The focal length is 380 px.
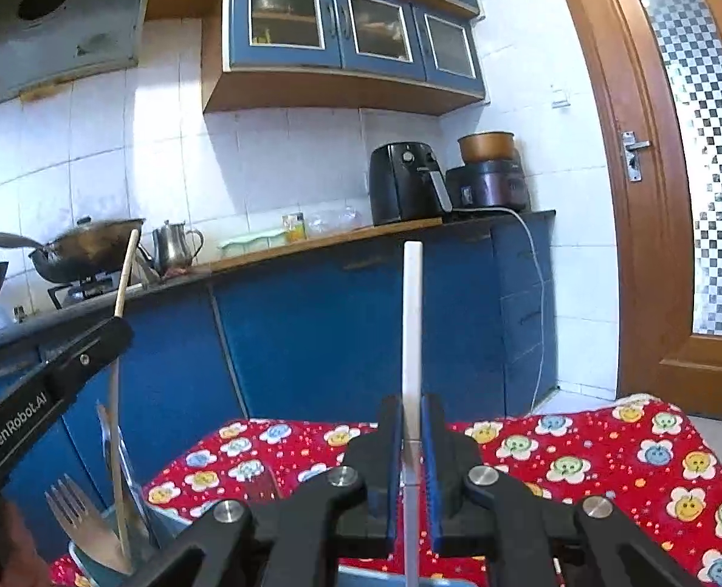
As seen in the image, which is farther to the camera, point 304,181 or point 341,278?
point 304,181

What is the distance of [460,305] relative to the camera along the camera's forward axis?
105.5 centimetres

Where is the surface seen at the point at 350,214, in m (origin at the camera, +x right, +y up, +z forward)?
(-0.034, 0.242, 1.136)

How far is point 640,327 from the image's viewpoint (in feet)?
3.50

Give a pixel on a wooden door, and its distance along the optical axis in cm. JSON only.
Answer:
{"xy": [711, 161], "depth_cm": 72.9}

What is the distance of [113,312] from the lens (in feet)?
1.85

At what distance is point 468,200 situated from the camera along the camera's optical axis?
4.332 ft

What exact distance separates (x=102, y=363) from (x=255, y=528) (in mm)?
135

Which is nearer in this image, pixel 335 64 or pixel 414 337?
pixel 414 337

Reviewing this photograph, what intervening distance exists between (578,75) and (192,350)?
149.4 centimetres

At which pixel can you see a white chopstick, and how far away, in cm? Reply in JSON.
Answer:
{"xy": [411, 326], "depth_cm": 13.0}

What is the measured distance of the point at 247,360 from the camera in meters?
0.72

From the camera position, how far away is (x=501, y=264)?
115.4cm

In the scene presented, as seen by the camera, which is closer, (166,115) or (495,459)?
(495,459)

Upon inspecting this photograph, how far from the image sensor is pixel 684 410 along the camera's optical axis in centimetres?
93.4

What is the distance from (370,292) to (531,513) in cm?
81.7

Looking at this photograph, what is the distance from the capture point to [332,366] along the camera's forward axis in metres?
0.83

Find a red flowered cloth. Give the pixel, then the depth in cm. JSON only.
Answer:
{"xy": [620, 471], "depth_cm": 22.8}

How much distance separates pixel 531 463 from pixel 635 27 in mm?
1426

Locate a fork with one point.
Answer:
(82, 520)

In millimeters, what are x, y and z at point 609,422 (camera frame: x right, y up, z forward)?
(247, -130, 298)
